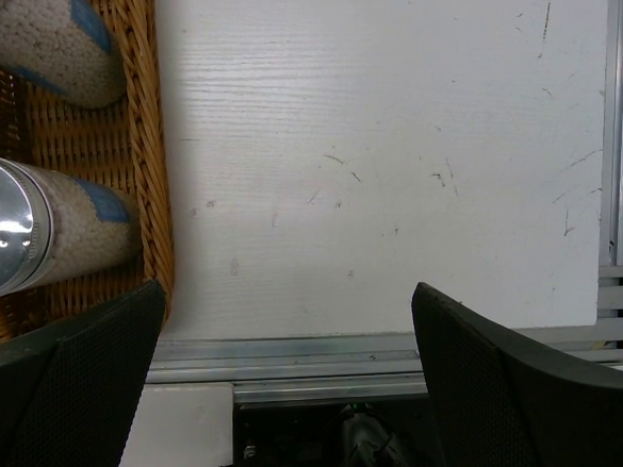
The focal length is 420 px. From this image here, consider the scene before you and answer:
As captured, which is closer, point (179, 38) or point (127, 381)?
point (127, 381)

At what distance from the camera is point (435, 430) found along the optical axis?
13.56 inches

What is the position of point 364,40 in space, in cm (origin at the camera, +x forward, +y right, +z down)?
(32.8, 4.1, -15.0)

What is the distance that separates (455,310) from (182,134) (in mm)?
262

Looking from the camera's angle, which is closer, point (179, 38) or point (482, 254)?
point (179, 38)

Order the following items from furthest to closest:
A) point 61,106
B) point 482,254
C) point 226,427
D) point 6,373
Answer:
point 482,254 > point 226,427 > point 61,106 > point 6,373

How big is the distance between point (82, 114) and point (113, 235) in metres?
0.12

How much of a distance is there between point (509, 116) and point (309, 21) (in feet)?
0.58

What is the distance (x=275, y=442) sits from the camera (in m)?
0.33

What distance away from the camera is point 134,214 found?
27.9 centimetres

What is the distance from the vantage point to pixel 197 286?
12.67 inches

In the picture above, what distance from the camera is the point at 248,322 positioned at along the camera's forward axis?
0.33 metres

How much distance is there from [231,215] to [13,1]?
18.2 cm

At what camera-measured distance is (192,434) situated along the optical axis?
320 millimetres

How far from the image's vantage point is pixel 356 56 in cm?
32.8

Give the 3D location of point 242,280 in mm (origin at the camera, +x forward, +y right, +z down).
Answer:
(326, -54, 37)

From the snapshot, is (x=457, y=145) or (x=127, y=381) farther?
(x=457, y=145)

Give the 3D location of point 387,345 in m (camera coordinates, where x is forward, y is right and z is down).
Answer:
(0.349, 0.063, 0.094)

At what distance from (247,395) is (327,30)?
29.3 cm

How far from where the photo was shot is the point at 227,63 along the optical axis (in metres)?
0.32

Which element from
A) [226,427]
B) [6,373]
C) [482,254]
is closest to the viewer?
[6,373]

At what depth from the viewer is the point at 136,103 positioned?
0.843 feet

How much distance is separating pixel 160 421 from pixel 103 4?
315 millimetres
